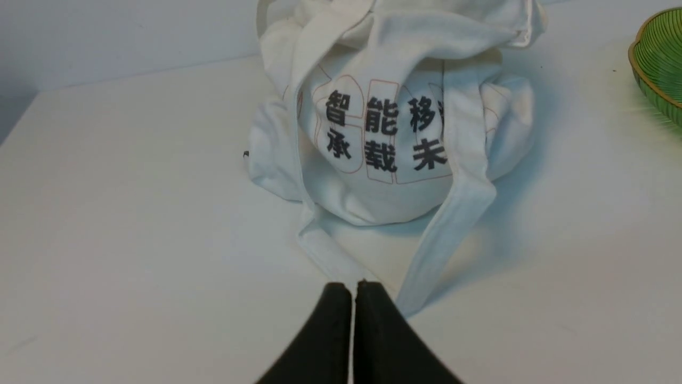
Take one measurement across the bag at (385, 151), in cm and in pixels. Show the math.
Real span: about 18.8 cm
Edge pixels: (249, 142), (518, 161)
Apparent span = sqrt((518 - 249)^2 + (161 - 142)^2) = 270 px
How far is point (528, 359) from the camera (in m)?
0.252
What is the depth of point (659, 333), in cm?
25.7
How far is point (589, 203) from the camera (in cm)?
33.3
